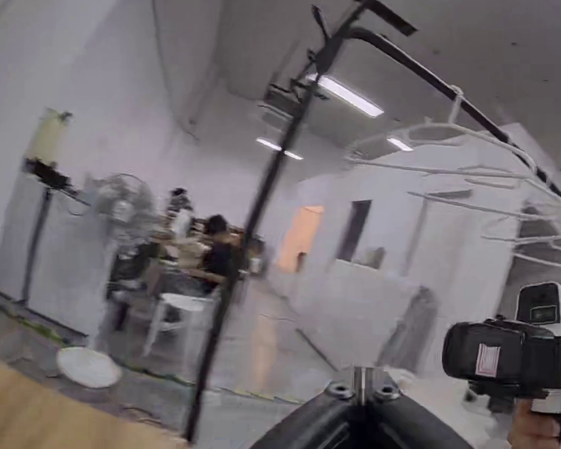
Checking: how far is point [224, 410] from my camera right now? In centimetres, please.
~168.0 cm
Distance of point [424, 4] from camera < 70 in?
no
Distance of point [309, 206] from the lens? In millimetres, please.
~7503 mm
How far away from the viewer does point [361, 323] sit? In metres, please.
~3.171 m
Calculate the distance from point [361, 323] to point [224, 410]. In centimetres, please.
~196.8 cm
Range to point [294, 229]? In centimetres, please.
~730.0 cm
